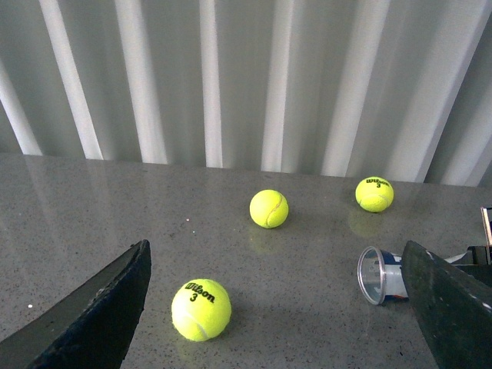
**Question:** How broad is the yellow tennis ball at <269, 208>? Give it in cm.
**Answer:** 6.5 centimetres.

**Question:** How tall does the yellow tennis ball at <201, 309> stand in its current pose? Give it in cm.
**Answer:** 6.0 centimetres.

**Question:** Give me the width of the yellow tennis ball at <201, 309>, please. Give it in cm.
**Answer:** 6.6 centimetres.

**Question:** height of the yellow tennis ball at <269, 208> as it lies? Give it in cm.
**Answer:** 6.1 centimetres.

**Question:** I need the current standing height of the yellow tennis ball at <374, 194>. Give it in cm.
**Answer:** 6.0 centimetres.

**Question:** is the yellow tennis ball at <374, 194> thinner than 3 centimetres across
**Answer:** Nope.

